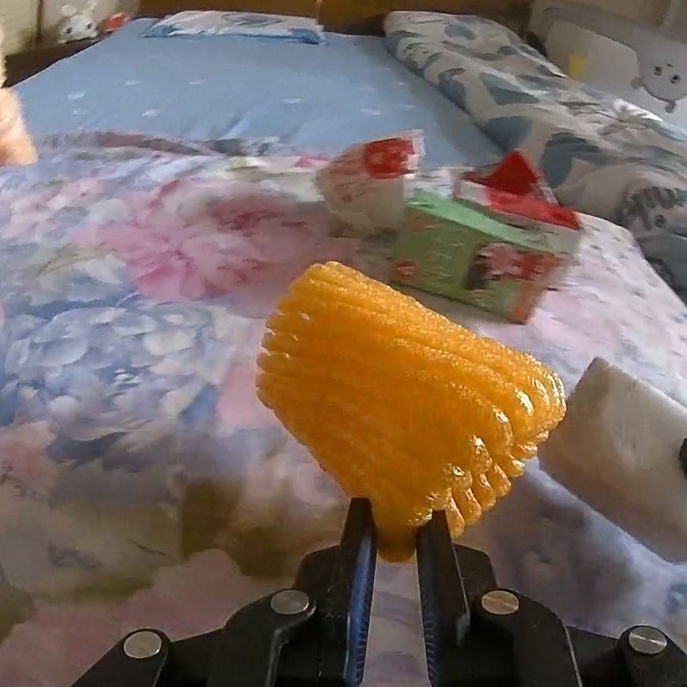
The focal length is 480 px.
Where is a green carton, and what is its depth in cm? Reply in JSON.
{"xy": [454, 251], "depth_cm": 24.6}
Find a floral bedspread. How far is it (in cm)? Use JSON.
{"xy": [24, 353], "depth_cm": 17.2}
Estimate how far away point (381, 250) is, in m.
0.288
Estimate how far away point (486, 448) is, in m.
0.102
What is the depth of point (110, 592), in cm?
11.9
